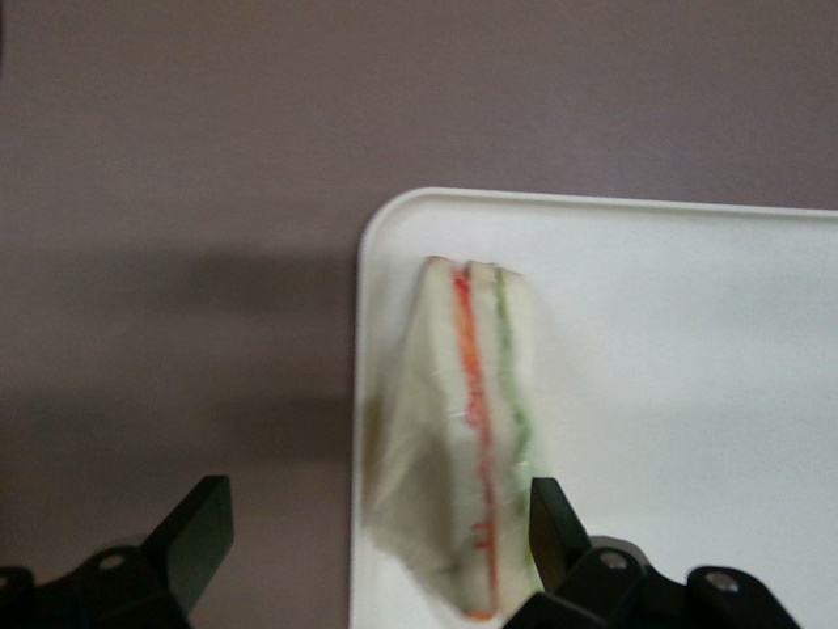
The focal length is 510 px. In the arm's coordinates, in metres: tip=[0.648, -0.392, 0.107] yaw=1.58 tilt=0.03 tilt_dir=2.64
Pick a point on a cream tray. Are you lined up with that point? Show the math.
Cream tray: pixel (682, 328)
Going straight down, the gripper lands at: (391, 424)
Error right in the picture ≈ 0.146 m
Error up in the picture ≈ 0.035 m
Picture right, in the arm's axes = (cos(yaw), sin(yaw)) = (cos(1.58), sin(1.58)) = (-0.009, 1.000)
Picture up, in the arm's axes = (-sin(yaw), cos(yaw)) = (-1.000, -0.009)
Move = error right * picture right + error up * picture up = 0.146 * (-0.009, 1.000) + 0.035 * (-1.000, -0.009) = (-0.036, 0.146) m
Goal = tip + move = (0.648, -0.392) + (-0.036, 0.146) = (0.612, -0.246) m
Distance to move = sqrt((-0.036)^2 + 0.146^2) = 0.150 m
Lined up (within 0.02 m)? 0.150 >= 0.02, so no
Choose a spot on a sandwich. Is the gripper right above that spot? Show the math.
Sandwich: pixel (461, 433)
Going straight down, the gripper lands at: (391, 424)
Error right in the picture ≈ 0.028 m
Error up in the picture ≈ 0.008 m
Picture right, in the arm's axes = (cos(yaw), sin(yaw)) = (cos(1.58), sin(1.58)) = (-0.009, 1.000)
Picture up, in the arm's axes = (-sin(yaw), cos(yaw)) = (-1.000, -0.009)
Move = error right * picture right + error up * picture up = 0.028 * (-0.009, 1.000) + 0.008 * (-1.000, -0.009) = (-0.008, 0.028) m
Goal = tip + move = (0.648, -0.392) + (-0.008, 0.028) = (0.640, -0.364) m
Distance to move = sqrt((-0.008)^2 + 0.028^2) = 0.029 m
Lined up (within 0.02 m)? 0.029 >= 0.02, so no
